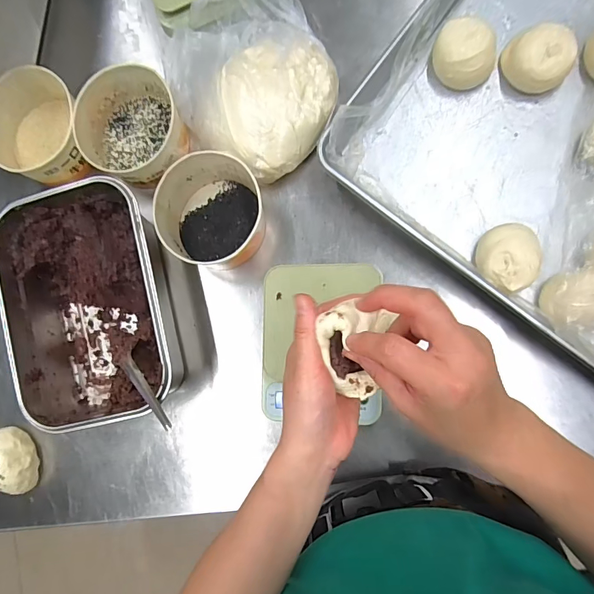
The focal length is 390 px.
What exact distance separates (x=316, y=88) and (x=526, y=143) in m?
0.260

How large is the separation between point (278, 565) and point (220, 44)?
593 millimetres

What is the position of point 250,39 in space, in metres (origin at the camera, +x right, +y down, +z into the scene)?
(-0.062, -0.319, 0.550)

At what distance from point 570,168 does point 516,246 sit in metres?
0.128

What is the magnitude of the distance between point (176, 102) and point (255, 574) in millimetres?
540

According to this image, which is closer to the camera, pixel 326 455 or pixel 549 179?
pixel 326 455

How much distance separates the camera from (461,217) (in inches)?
20.43

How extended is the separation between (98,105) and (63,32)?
0.776 ft

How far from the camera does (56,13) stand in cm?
63.4

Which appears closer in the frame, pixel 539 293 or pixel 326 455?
pixel 326 455

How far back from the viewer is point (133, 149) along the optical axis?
0.550m

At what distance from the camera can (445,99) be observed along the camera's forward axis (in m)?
0.534

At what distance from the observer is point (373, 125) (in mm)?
518

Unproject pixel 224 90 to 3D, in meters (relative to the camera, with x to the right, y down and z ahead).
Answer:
(-0.087, -0.235, 0.499)

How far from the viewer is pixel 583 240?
446 millimetres

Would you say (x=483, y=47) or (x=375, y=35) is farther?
(x=375, y=35)

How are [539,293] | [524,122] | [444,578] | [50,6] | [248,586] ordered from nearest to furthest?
[444,578] < [248,586] < [539,293] < [524,122] < [50,6]

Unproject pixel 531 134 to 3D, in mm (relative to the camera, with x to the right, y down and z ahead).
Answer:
(278, -186, 515)

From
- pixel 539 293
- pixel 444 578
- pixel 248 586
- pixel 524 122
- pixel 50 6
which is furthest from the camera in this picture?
pixel 50 6

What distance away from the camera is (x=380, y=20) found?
1.834 feet

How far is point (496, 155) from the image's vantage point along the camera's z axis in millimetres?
516

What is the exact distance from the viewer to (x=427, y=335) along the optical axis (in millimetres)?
228

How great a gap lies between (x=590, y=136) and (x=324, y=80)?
0.998 ft
